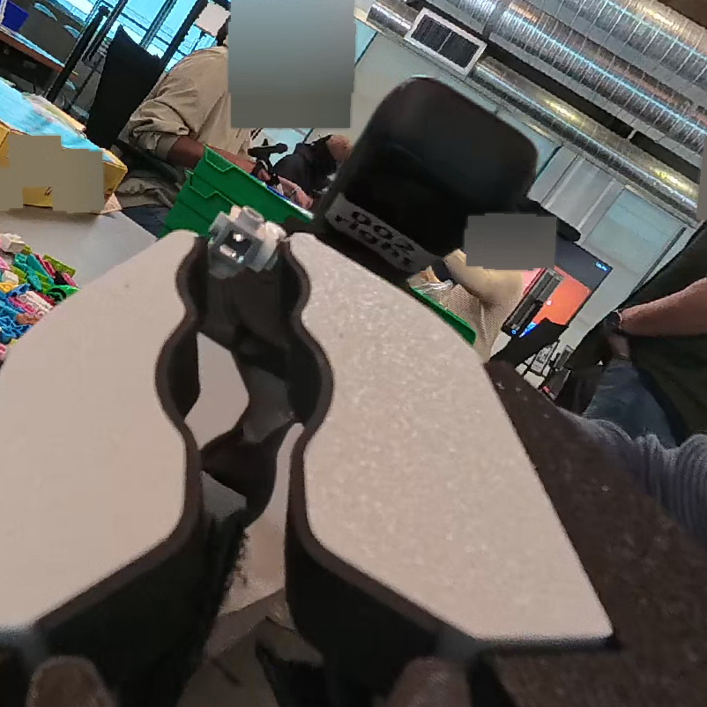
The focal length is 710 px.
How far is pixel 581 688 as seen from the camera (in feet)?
0.217

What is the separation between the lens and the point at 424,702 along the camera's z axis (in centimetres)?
6.2

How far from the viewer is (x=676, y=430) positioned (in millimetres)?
1608

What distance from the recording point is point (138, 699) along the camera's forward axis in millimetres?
174

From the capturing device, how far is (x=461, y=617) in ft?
0.227

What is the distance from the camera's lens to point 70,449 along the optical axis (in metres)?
0.078

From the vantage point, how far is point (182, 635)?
7.8 cm
